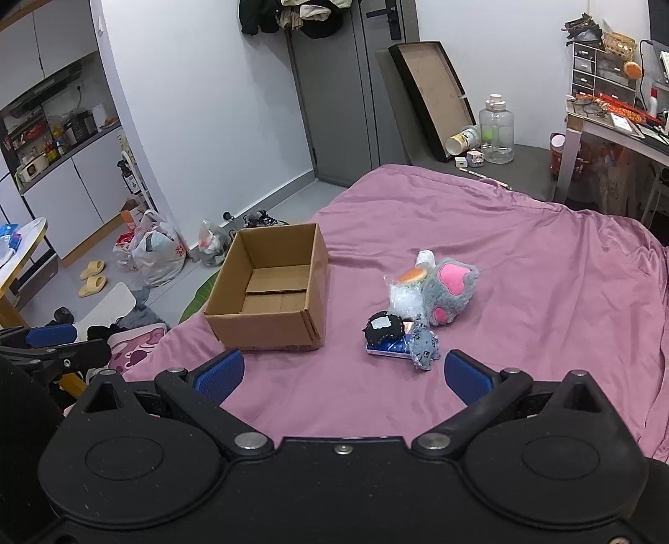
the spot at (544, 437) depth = 5 cm.
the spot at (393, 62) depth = 80 cm.
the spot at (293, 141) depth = 172 cm.
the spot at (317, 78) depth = 144 cm.
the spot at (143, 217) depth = 136 cm.
